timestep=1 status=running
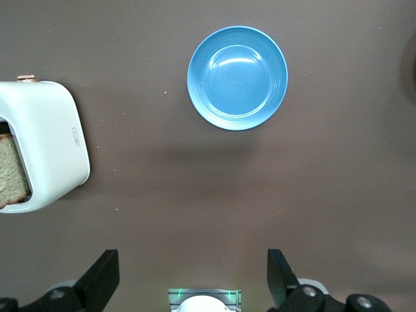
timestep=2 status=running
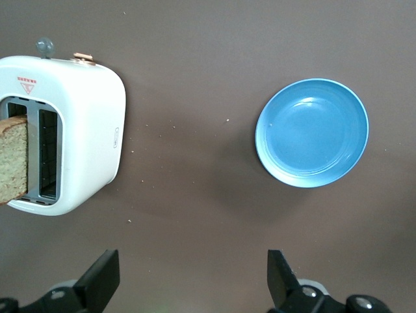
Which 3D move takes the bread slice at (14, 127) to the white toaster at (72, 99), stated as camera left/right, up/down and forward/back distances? right 7.1 cm, up 3.6 cm, forward 0.5 cm
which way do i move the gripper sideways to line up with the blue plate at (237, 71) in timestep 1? right
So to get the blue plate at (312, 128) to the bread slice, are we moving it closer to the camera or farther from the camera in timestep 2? closer
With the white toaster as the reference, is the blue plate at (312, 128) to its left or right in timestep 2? right
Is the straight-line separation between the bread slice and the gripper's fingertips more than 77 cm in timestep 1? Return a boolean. false
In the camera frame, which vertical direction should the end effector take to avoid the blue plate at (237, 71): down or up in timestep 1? down
